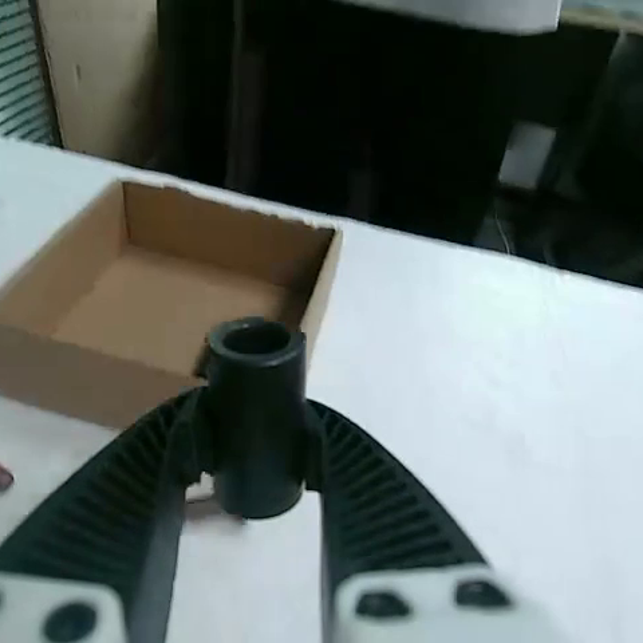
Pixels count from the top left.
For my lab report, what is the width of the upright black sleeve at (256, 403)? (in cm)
2.2 centimeters wide.
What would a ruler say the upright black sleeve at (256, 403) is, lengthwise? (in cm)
4.5 centimeters, roughly.
